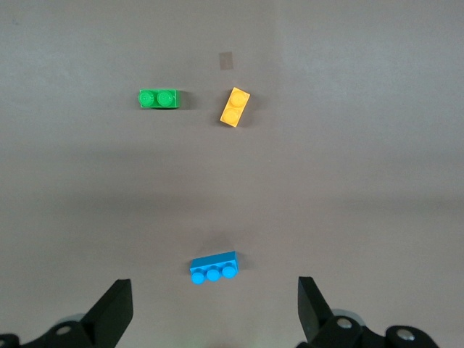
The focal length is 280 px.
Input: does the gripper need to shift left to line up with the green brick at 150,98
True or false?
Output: true
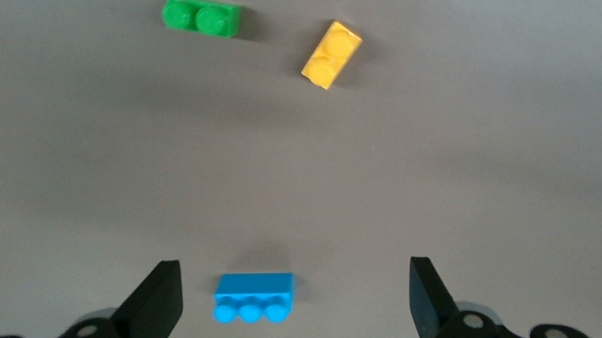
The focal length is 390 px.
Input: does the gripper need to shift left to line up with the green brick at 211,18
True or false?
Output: true
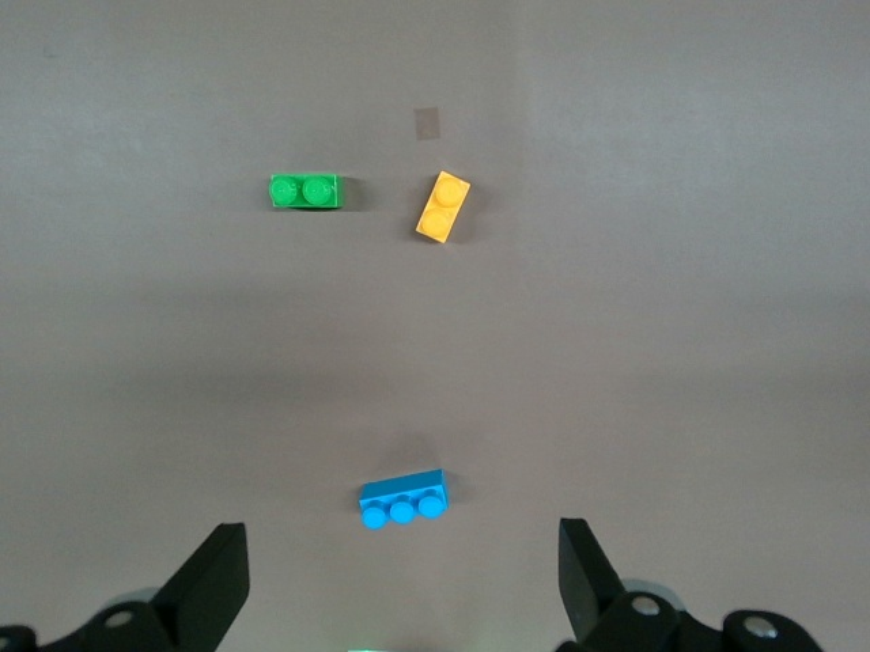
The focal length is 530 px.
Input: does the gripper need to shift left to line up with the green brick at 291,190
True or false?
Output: true
